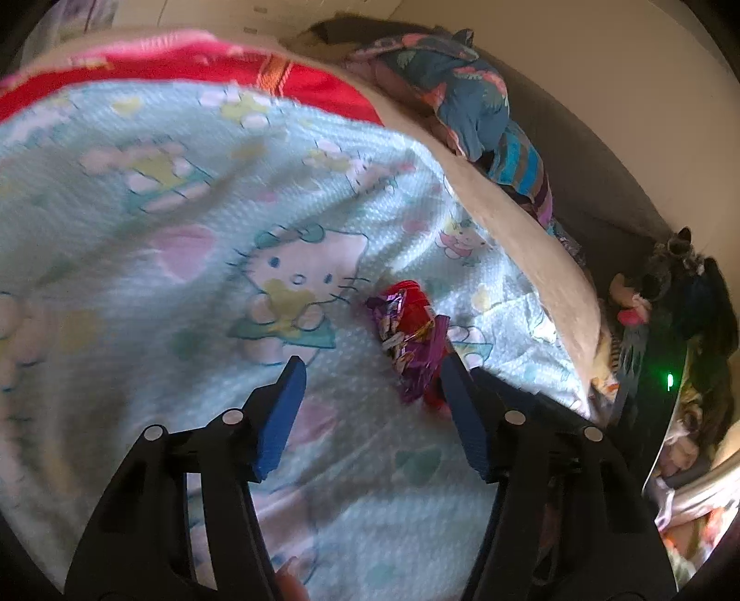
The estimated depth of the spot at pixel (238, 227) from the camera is 0.153 metres.
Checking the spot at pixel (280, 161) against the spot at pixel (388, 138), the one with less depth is the spot at pixel (280, 161).
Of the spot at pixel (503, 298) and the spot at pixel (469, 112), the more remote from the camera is the spot at pixel (469, 112).
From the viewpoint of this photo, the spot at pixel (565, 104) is 1.165 metres away.
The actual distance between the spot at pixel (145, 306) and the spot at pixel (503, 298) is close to 0.320 metres.
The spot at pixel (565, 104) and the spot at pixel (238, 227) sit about 2.016 metres from each other.
